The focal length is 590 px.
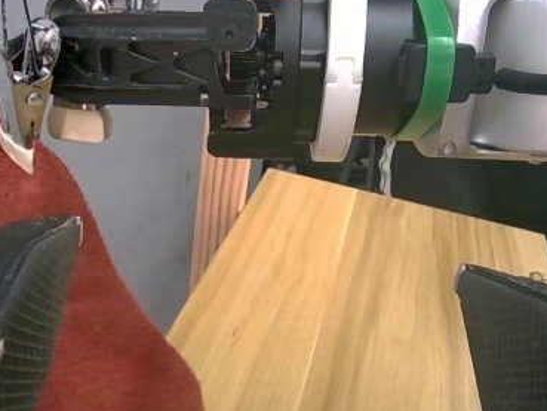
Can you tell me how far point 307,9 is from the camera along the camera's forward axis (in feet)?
0.567

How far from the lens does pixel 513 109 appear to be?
0.189 m

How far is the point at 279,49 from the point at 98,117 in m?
0.067

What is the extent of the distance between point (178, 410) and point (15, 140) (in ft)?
0.554

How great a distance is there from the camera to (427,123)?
0.617 feet

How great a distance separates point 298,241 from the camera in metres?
0.590

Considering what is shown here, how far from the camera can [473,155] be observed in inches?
8.25

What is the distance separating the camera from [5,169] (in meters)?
0.189

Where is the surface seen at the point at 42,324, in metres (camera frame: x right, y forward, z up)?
(-0.033, 0.081, -0.017)

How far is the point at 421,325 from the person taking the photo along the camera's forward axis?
513 mm

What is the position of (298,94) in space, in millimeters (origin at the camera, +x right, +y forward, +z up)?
(7, 179, 33)

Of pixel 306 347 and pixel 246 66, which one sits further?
pixel 306 347

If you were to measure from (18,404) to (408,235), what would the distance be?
60.0 cm

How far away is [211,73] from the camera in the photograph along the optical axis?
173 mm

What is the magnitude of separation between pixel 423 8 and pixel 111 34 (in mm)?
92

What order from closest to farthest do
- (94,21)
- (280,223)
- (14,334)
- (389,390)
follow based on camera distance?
(14,334)
(94,21)
(389,390)
(280,223)

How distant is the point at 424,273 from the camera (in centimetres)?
58.4

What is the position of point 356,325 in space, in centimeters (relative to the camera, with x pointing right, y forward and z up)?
(6.9, 49.9, -10.1)

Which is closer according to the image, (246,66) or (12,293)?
(12,293)

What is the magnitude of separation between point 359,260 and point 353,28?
1.422ft

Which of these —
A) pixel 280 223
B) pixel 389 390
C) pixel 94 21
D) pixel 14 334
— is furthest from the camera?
pixel 280 223

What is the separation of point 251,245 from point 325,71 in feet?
1.282
